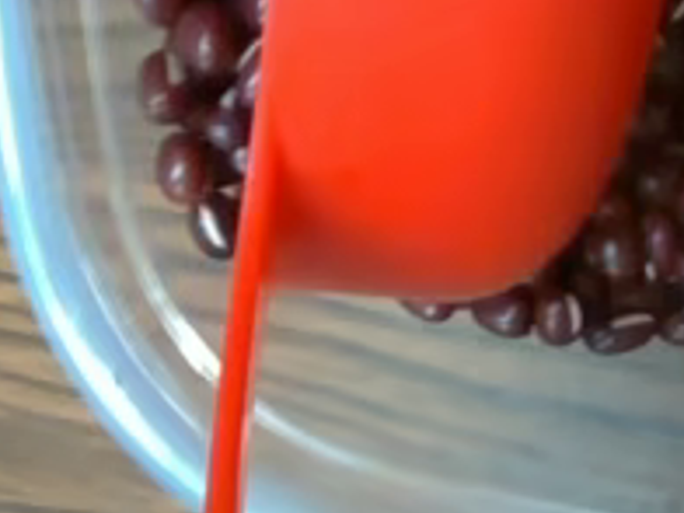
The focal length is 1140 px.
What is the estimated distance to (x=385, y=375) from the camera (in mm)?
187

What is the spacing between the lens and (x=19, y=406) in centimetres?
22.8

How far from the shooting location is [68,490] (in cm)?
22.9

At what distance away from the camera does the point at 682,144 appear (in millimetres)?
125

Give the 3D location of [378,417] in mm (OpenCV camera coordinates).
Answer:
(6, 27, 190)

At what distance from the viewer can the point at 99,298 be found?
115mm

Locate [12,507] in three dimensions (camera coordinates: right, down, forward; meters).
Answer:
(-0.071, 0.054, 0.238)

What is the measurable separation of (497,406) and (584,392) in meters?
0.014

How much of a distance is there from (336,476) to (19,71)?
10.9cm

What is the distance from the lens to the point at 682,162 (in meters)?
0.125

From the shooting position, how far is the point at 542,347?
17.3 centimetres

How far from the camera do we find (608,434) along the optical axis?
0.567ft

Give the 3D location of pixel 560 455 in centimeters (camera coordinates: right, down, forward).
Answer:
(3.3, 3.1, 17.7)

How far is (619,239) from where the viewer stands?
12.7cm
